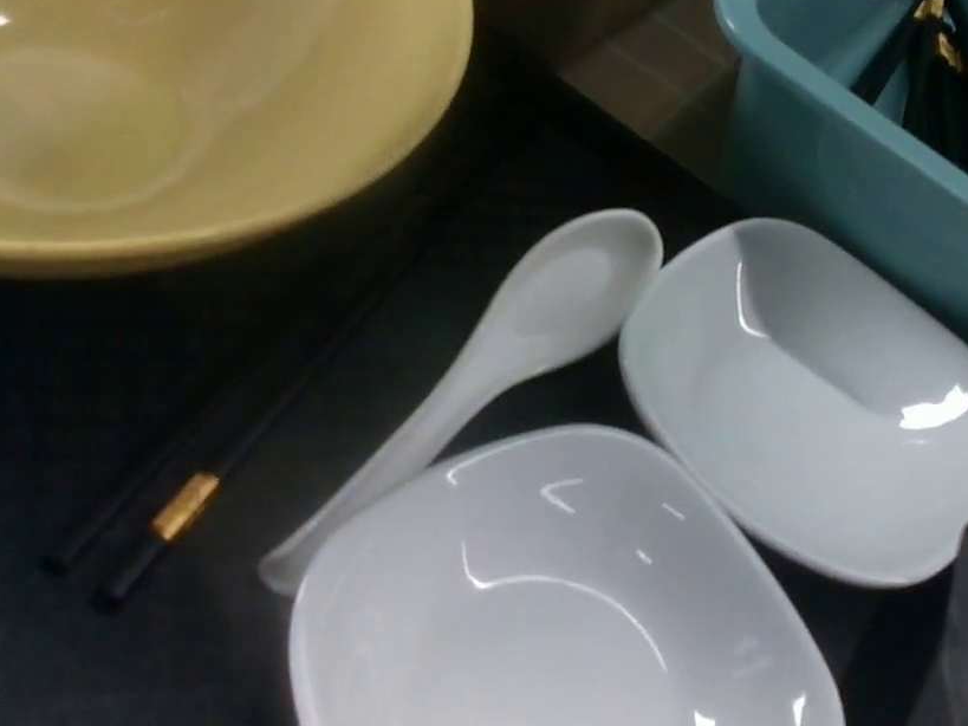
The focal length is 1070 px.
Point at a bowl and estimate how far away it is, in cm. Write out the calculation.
Position in the image: (544, 591)
Endpoints: (306, 575), (770, 575)
Apparent size = 770 − 306 = 464 px
Physical size ≈ 12.5 cm
Distance from the camera = focal length × physical size ÷ apparent size = 1070 × 12.5 ÷ 464 = 28.8 cm
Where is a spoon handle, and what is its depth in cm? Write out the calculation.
Position in the image: (460, 396)
Endpoints: (271, 588), (480, 374)
Apparent size = √((480 − 271)² + (588 − 374)²) = 299 px
Physical size ≈ 8.9 cm
Distance from the camera = focal length × physical size ÷ apparent size = 1070 × 8.9 ÷ 299 = 31.8 cm
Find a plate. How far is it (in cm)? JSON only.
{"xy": [817, 399], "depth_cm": 38.4}
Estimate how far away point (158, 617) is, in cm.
26.6
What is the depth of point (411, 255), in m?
0.367
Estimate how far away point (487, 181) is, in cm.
40.1
